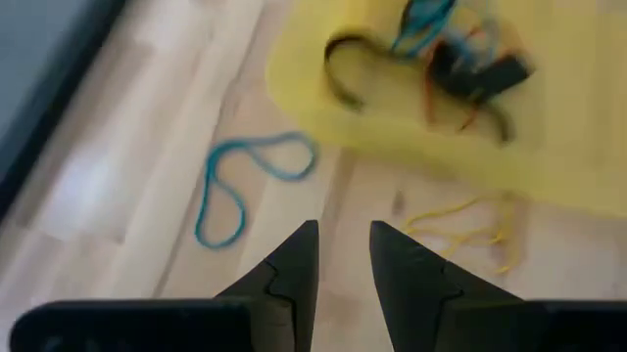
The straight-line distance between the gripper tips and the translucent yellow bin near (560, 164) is 19 cm.
